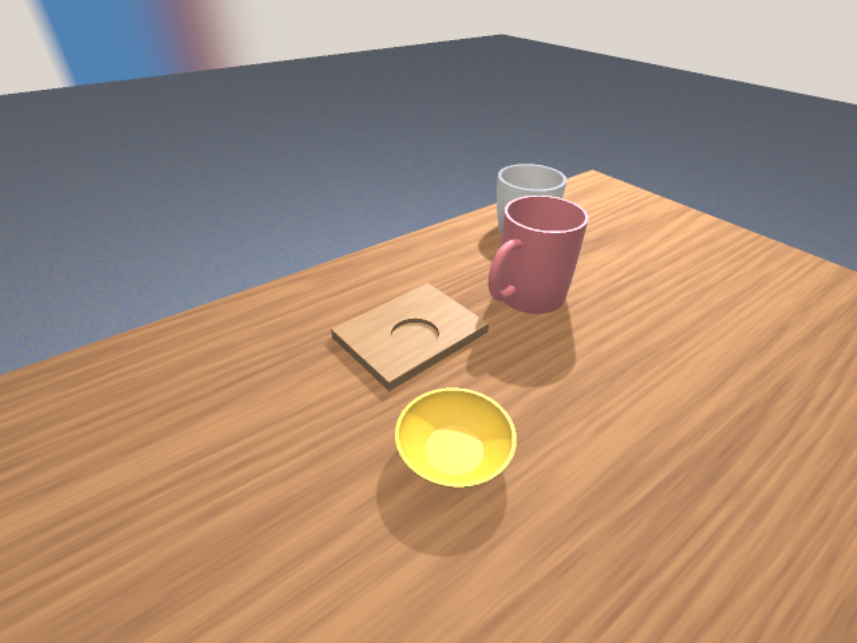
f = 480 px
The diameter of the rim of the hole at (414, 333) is 4 centimeters.
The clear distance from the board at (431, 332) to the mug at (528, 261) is 2 centimeters.
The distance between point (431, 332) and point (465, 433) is 12 centimeters.
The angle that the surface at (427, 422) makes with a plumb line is 53°.
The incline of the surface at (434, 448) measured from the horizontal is 0°.
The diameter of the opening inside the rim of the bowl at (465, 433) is 8 centimeters.
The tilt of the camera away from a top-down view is 51°.
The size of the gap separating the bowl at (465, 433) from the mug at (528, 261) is 11 centimeters.
